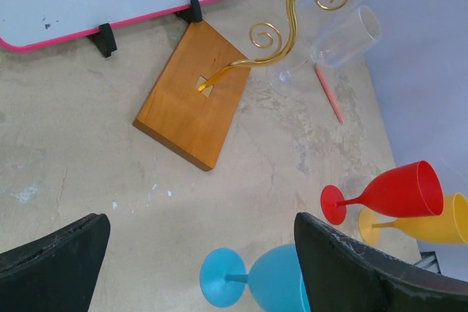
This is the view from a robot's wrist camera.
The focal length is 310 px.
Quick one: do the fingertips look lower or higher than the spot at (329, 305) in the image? higher
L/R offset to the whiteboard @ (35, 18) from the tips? 6.8 inches left
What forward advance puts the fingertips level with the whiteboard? roughly 9.3 inches
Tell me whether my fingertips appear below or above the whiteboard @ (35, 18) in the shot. below
